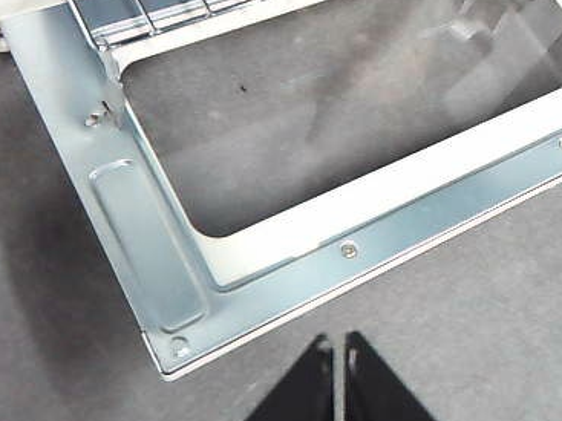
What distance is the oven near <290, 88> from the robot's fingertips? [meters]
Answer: 0.237 m
